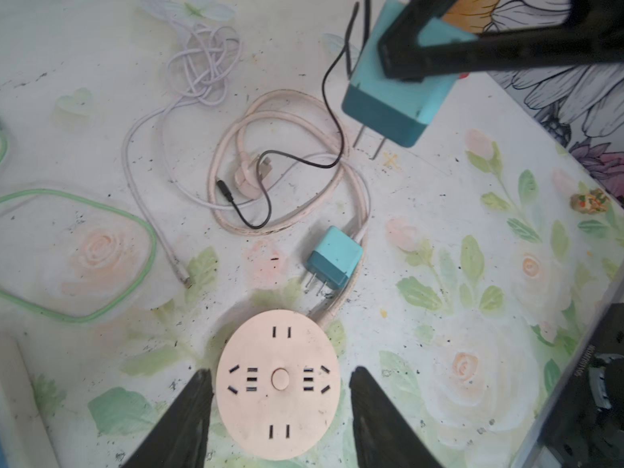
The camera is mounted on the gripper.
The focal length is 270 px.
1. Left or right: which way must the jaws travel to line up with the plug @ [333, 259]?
Right.
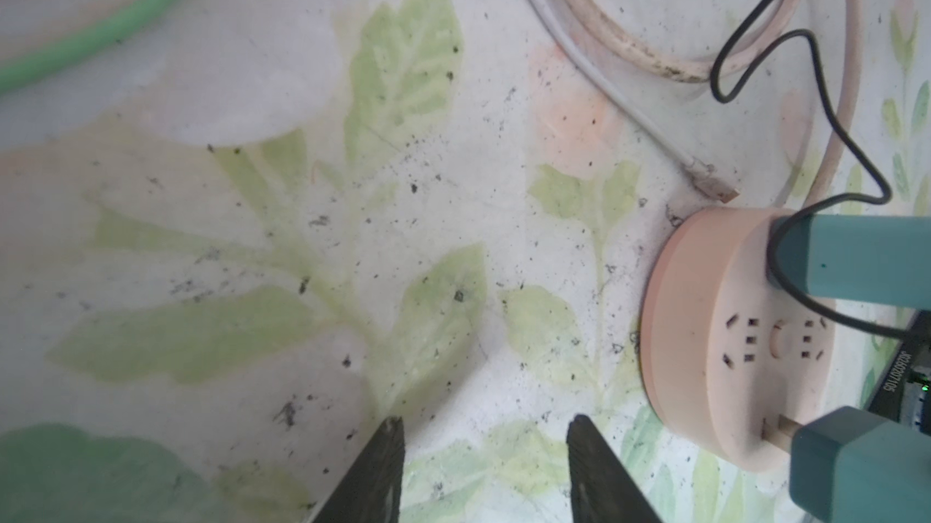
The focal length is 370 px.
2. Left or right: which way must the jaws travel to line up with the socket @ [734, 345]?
Right.
